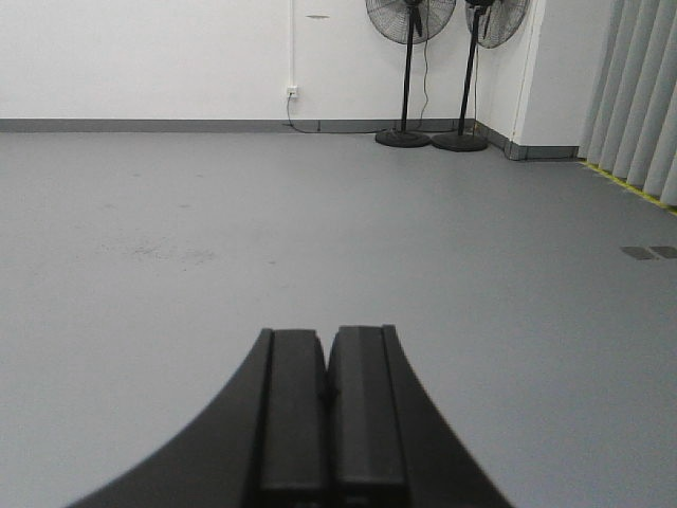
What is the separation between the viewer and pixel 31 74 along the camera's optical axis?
11.378 ft

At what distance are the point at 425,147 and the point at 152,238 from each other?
1986mm

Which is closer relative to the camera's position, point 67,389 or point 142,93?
point 67,389

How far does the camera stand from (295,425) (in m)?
0.108

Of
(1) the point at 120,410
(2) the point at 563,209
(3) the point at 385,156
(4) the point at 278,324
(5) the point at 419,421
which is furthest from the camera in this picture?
(3) the point at 385,156

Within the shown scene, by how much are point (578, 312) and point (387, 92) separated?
7.778ft

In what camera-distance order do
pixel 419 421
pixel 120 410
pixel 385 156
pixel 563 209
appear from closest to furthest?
pixel 419 421 < pixel 120 410 < pixel 563 209 < pixel 385 156

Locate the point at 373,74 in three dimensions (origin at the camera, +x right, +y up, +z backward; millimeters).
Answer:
(329, 1085, -3649)

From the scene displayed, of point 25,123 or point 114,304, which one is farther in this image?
point 25,123

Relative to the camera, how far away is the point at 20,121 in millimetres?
3593

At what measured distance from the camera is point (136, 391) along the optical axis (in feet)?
4.464

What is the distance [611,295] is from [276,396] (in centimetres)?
200.0

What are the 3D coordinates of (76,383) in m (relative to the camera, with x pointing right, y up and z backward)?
(-0.659, -0.405, -1.386)

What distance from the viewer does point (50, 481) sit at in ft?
3.665

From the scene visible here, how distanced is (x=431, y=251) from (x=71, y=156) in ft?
7.482

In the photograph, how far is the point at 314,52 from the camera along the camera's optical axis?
356.1 cm

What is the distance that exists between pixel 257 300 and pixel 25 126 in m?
2.767

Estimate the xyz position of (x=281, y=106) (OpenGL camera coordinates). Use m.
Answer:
(-0.317, 0.876, -3.696)

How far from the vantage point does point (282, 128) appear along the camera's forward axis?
375.1 cm

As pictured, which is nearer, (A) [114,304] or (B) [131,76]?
(A) [114,304]

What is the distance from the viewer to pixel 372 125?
3804mm

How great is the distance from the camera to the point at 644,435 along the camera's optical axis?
127.3cm

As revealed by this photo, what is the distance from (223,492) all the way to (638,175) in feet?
10.276
